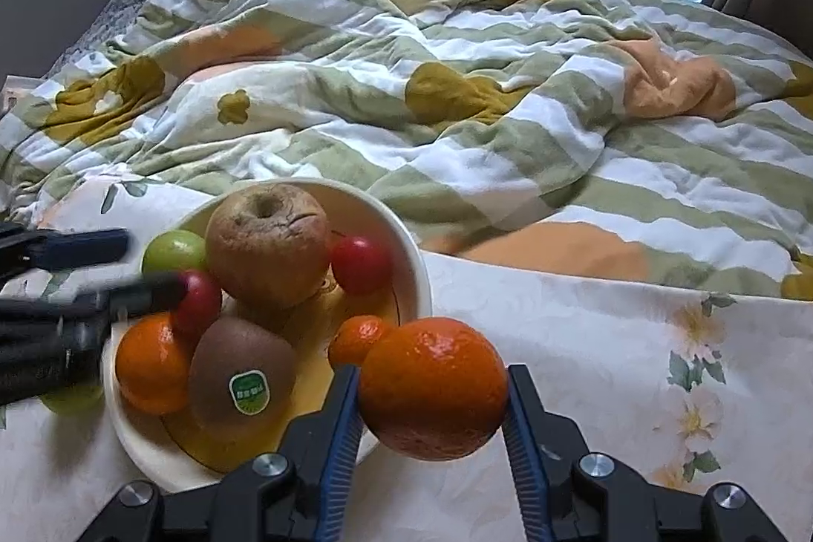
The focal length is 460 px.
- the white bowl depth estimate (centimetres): 24
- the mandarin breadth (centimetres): 4
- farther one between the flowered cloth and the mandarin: flowered cloth
